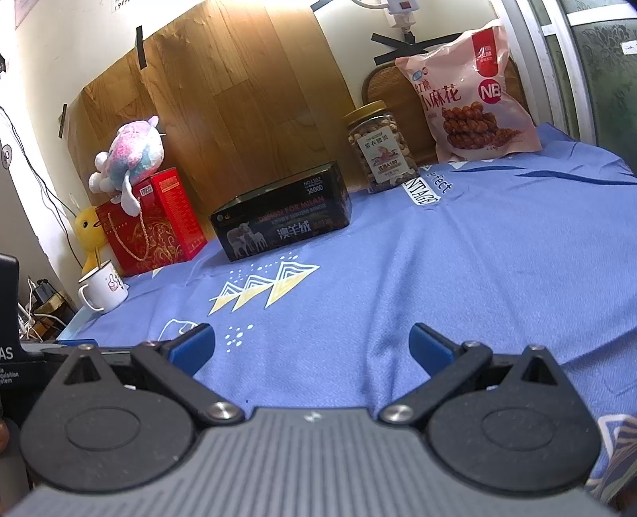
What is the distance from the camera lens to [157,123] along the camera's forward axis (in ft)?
1.86

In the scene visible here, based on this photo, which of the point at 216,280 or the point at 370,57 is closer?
the point at 216,280

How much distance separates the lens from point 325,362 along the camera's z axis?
0.661 ft

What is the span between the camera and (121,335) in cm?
35.6

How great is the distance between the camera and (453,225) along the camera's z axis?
28.0 centimetres

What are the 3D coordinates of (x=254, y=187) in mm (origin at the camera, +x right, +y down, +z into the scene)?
(-127, -152, 630)

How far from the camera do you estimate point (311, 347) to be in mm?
220

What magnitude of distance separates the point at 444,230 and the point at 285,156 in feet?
1.35

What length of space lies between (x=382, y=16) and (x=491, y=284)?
56.0 cm

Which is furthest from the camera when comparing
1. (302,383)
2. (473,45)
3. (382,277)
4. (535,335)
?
(473,45)

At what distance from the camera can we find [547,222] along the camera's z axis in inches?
8.54

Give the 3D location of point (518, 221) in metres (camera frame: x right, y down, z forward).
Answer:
(0.202, -0.034, 0.239)

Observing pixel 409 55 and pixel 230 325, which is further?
pixel 409 55

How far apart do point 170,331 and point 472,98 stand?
1.796 feet

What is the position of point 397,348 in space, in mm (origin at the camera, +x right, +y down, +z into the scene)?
(56, 61, 183)

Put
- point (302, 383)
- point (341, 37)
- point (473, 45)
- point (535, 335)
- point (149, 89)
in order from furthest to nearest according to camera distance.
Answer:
point (149, 89) → point (341, 37) → point (473, 45) → point (302, 383) → point (535, 335)

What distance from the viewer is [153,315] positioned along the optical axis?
365mm

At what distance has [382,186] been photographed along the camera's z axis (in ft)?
1.64

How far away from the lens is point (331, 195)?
39.0cm

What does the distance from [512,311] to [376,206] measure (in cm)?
29.0

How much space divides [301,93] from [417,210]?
0.36 meters

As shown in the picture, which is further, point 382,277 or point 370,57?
point 370,57

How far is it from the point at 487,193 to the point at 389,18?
41.2 centimetres
